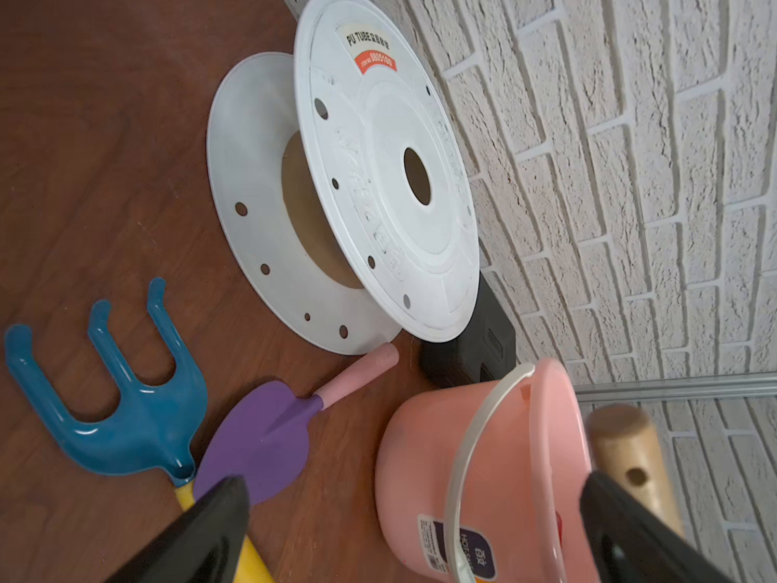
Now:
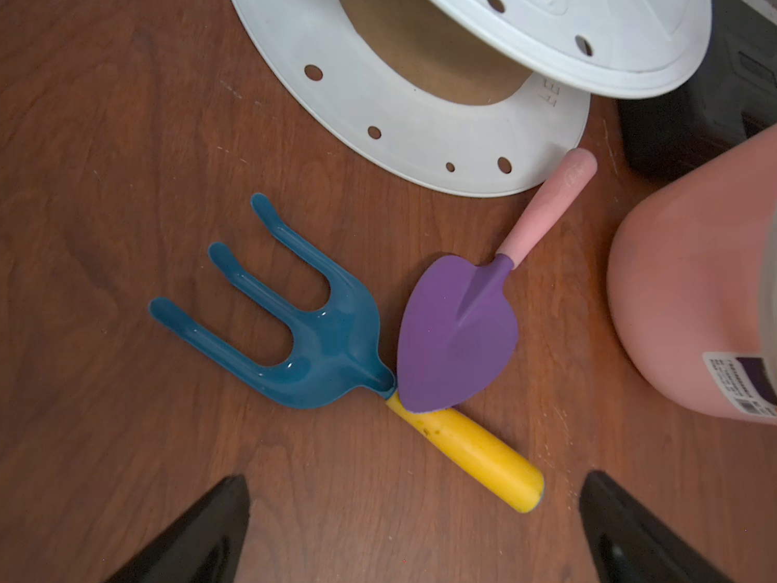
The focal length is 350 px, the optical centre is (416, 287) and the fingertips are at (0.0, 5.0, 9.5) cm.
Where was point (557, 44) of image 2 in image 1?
[393, 295]
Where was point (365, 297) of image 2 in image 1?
[200, 390]
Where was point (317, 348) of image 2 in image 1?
[137, 420]
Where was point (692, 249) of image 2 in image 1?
[431, 438]
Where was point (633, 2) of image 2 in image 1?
[438, 288]
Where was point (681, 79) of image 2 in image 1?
[448, 338]
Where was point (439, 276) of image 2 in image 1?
[265, 394]
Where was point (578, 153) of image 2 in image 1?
[390, 347]
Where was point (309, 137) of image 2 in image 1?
[214, 249]
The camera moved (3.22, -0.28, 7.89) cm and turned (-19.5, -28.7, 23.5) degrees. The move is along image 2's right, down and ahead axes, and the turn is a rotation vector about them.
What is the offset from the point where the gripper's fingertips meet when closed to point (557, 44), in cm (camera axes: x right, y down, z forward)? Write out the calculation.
Same point in image 1: (393, 295)
Lens distortion: small, but non-square pixels can throw off triangulation
Estimated depth ≈ 14.7 cm
Right of the camera ≈ 5.9 cm
Down from the camera ≈ -9.6 cm
From the fingertips = (right, down, depth) - fingertips = (5.9, -9.6, 14.7) - (0.0, 5.0, 9.5) = (5.9, -14.6, 5.2) cm
Is that point where the fingertips would close? no
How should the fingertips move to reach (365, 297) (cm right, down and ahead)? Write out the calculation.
Same point in image 1: (200, 390)
Lens distortion: small
Without the rotation = (200, 390) rotated by (19.5, 28.7, -23.5) degrees = (425, 295)
Parallax in x = 425 - 365 = 60 px
Pixels from centre = 425 - 416 = 9 px
Depth = (focal length × move right - pixels from centre × move ahead) / parallax = (350 × 3.22 - 9 × 7.89) / 60 = (1127 - 71.01) / 60 = 1055.99 / 60 = 17.6 cm
Right of the camera = (x - centre x) × depth / focal length = (365 - 416) × 17.6 / 350 = -2.6 cm
Down from the camera = (y - centre y) × depth / focal length = (297 - 287) × 17.6 / 350 = 0.5 cm
From the fingertips = (right, down, depth) - fingertips = (-2.6, 0.5, 17.6) - (0.0, 5.0, 9.5) = (-2.6, -4.5, 8.1) cm
Is that point where the fingertips would close? no
